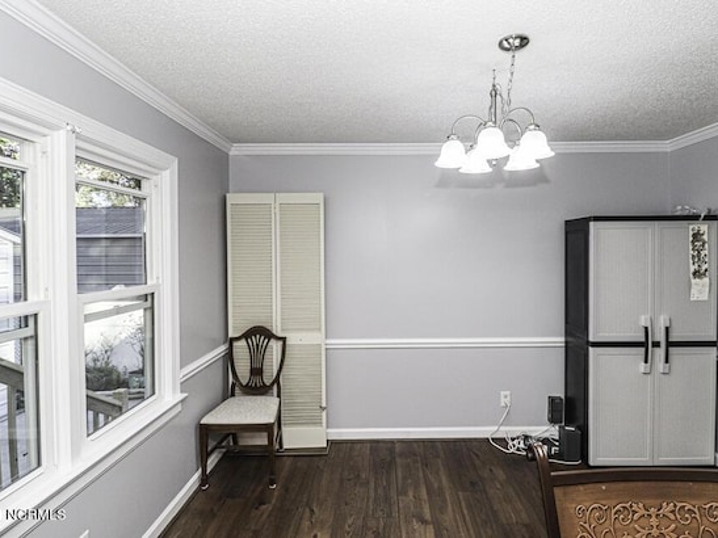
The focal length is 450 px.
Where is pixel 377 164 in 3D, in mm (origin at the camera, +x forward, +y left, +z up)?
(3868, -163, 903)

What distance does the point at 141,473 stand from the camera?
244 centimetres

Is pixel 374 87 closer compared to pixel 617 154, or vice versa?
pixel 374 87

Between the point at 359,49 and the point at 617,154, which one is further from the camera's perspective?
the point at 617,154

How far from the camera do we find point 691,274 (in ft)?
10.5

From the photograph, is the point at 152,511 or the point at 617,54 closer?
the point at 617,54

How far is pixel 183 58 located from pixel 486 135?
1.48 metres

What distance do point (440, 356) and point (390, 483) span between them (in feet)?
3.82

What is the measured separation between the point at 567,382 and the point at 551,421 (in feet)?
1.20

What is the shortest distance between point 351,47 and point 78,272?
160 centimetres

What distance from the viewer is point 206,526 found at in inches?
107

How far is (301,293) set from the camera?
12.2ft

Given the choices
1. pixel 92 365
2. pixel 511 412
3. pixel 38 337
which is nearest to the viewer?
pixel 38 337

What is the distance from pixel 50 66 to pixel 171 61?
530 millimetres

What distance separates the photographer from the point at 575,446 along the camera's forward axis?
334 centimetres

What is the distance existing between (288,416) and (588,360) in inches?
94.9

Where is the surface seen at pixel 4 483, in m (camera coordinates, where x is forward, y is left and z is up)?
(1.69, 1.30, -0.79)

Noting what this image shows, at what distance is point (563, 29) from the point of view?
1826 millimetres

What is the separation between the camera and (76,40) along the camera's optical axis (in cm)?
192

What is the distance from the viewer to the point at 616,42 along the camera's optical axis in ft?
6.37

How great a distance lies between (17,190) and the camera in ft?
5.84

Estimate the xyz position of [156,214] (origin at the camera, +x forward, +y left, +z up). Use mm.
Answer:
(2785, 1232, 333)

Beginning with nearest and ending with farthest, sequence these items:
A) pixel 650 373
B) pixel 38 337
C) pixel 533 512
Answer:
pixel 38 337, pixel 533 512, pixel 650 373
